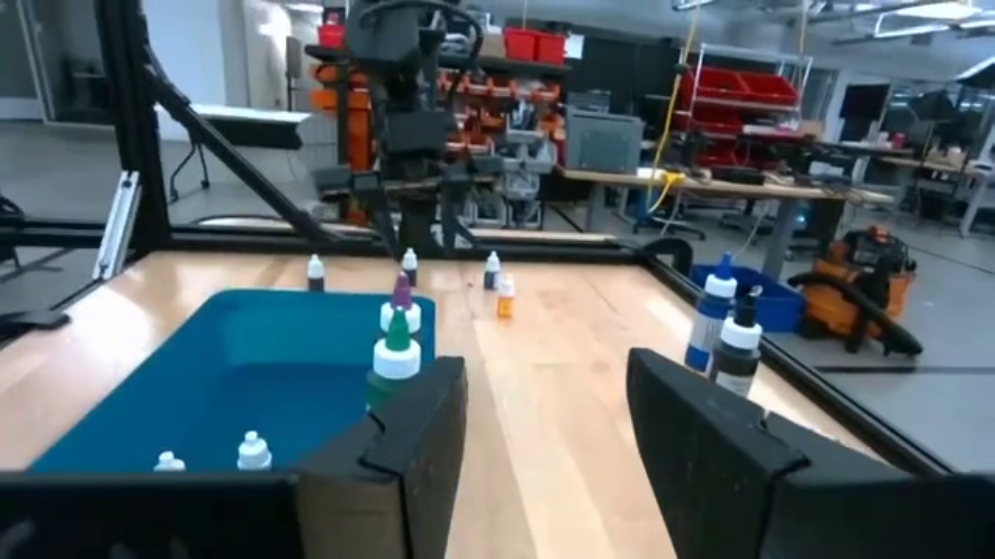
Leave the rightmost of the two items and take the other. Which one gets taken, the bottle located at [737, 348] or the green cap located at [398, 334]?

The green cap

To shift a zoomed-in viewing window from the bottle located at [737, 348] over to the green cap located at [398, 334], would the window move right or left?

Left

